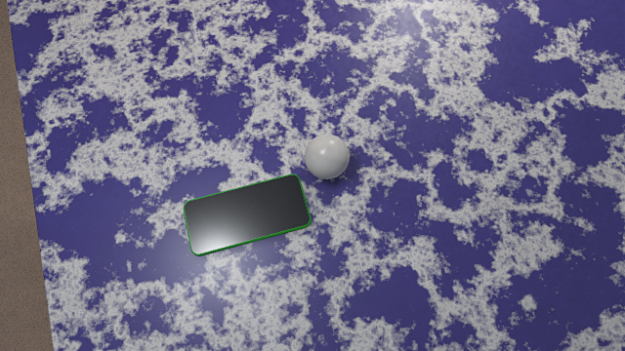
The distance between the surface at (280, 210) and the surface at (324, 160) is 8.4 cm.
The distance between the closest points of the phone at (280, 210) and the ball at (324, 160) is 1.7 cm.
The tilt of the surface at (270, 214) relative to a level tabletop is 0°.
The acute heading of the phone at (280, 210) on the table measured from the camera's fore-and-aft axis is 75°.
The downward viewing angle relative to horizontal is 69°.
